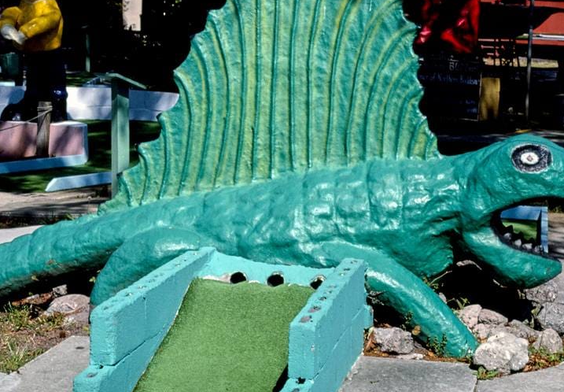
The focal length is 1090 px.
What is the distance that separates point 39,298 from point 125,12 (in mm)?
23474

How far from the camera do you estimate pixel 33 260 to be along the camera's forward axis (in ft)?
22.3

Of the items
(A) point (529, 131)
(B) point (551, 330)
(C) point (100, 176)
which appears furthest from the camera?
(A) point (529, 131)

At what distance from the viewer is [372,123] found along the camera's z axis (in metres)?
6.55

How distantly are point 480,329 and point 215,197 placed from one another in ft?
5.91

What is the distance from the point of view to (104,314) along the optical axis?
499 centimetres

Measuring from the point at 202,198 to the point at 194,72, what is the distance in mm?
800

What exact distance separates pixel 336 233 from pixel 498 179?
983 millimetres

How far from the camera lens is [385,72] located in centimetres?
652

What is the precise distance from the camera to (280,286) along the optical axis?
617 centimetres

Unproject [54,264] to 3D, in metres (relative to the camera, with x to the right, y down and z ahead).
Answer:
(-1.43, 0.43, 6.81)

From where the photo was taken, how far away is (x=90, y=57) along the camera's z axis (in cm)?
2532

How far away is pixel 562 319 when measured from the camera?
22.4ft

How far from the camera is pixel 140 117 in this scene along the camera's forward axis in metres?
18.1

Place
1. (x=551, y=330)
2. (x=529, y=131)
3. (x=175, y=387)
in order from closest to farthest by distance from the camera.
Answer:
(x=175, y=387), (x=551, y=330), (x=529, y=131)

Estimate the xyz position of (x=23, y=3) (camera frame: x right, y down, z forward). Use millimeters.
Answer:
(-3312, -2469, 13911)

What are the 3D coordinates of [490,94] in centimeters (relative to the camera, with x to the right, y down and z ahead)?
(352, -172, 1848)

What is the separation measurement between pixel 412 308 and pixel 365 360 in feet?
1.33

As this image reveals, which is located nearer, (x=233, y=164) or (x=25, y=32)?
(x=233, y=164)

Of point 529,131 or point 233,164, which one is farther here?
point 529,131

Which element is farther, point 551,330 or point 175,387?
point 551,330

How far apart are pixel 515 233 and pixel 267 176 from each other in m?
1.55

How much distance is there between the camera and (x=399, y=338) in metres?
6.24
